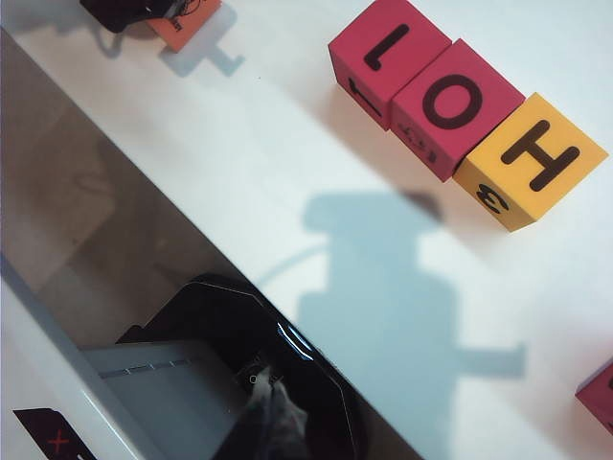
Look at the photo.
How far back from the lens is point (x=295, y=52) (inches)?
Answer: Somewhere near 12.4 inches.
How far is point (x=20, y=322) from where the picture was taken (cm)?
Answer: Looks like 32.9 centimetres.
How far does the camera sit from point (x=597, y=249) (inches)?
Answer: Maybe 10.4 inches.
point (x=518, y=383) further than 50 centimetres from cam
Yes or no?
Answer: no
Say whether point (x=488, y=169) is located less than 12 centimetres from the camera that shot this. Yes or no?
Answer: no
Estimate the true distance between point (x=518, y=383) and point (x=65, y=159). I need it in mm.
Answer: Best guess: 1245 millimetres.
